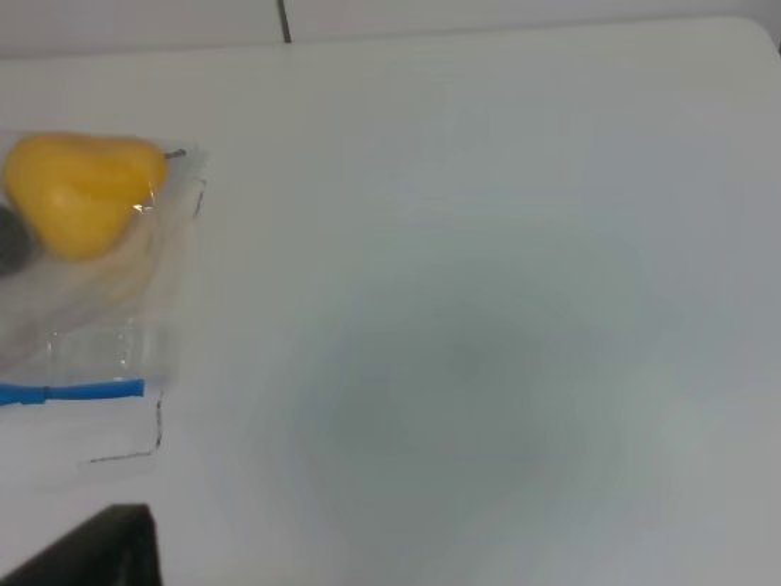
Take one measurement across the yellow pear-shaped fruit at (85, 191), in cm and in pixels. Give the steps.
Real size ≈ 8.2 cm
Edges: (85, 135), (85, 258)
Size in the image = 258 - 135 = 123 px
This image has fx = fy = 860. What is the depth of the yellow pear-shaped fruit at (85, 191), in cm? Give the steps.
Distance = focal length * real size / size in the image = 860 * 8.2 / 123 = 57.3 cm
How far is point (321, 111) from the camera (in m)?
0.644
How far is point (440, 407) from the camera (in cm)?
46.6
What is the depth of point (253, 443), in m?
0.455
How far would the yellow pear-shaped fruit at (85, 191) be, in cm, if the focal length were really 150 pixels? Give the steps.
Distance = focal length * real size / size in the image = 150 * 8.2 / 123 = 10.0 cm
